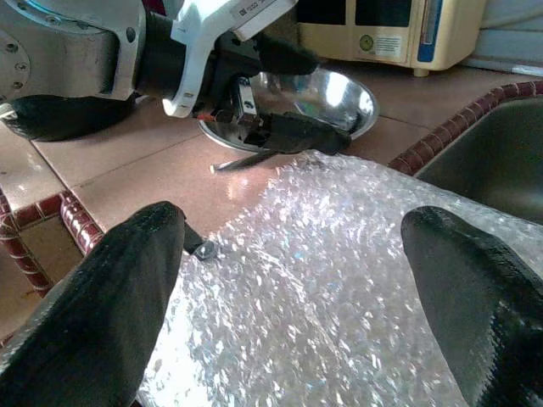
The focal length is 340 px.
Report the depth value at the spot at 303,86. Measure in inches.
13.9

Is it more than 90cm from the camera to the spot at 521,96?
no

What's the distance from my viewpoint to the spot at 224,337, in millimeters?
146

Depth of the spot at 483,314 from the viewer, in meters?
0.064

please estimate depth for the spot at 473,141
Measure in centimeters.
36.3

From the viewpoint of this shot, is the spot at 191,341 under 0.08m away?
no

